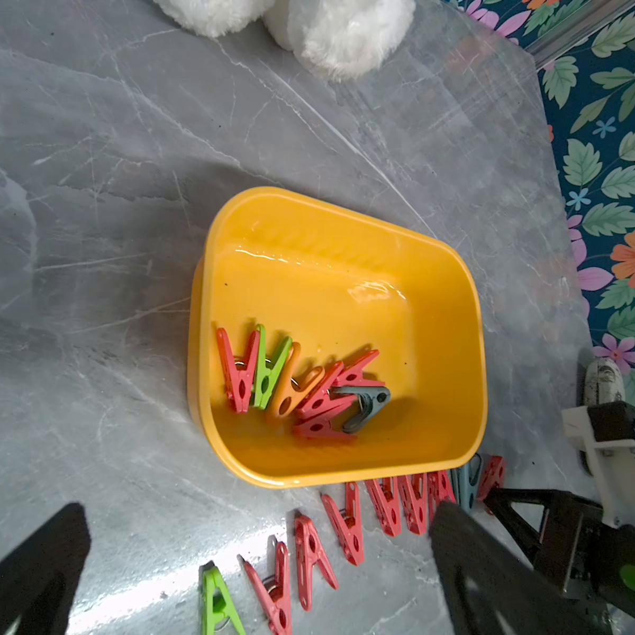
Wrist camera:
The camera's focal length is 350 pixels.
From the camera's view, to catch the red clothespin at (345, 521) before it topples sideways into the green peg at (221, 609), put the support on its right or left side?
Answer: left
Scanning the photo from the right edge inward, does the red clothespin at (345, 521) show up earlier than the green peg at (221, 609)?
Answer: yes
